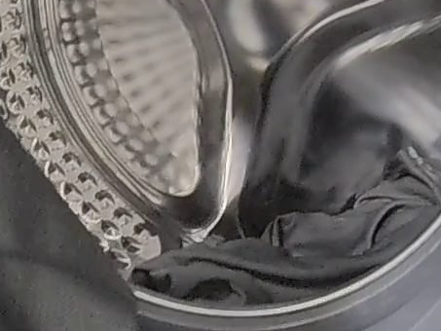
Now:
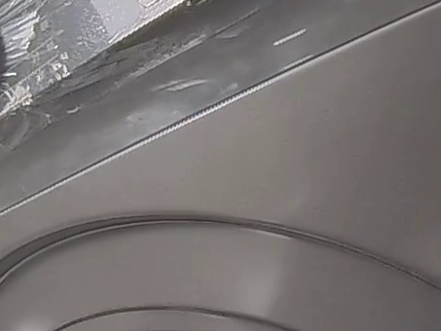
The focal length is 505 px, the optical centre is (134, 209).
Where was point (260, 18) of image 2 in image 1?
out of view
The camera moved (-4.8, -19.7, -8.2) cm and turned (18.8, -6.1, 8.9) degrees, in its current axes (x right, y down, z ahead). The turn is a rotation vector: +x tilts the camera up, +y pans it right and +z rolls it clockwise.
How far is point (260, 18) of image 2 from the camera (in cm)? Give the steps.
In image 1: out of view, so can't triangulate
Depth ≈ 17.4 cm
